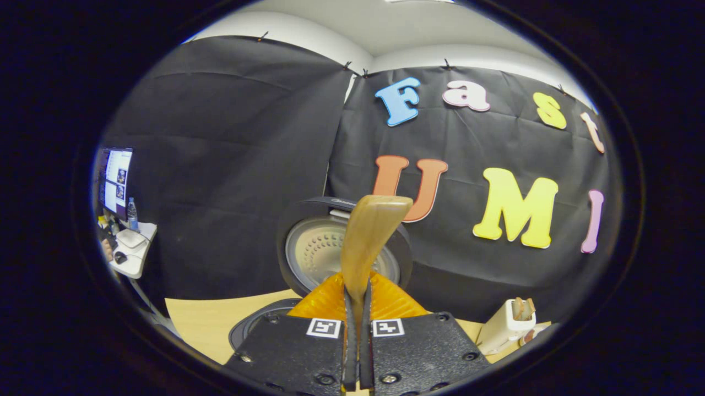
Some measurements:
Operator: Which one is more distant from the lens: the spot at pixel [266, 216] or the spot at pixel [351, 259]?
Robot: spot at pixel [266, 216]
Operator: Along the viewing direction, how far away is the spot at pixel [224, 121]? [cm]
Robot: 58.8
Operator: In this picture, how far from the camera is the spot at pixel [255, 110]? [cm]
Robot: 69.2
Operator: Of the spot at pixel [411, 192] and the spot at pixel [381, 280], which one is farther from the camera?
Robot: spot at pixel [411, 192]
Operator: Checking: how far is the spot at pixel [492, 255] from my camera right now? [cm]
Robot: 47.6
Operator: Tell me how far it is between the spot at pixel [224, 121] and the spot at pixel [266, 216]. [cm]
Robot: 62.3
